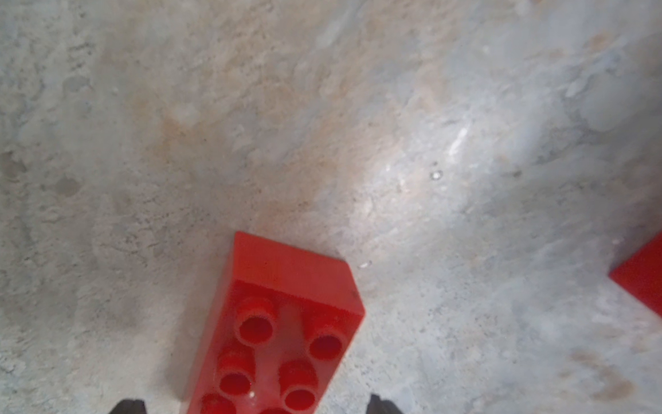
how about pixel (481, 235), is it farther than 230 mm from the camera no
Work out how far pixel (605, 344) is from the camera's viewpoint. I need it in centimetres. about 13.2 cm
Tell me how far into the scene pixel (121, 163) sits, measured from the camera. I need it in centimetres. about 7.9 cm
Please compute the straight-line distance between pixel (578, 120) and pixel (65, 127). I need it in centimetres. about 11.3 cm
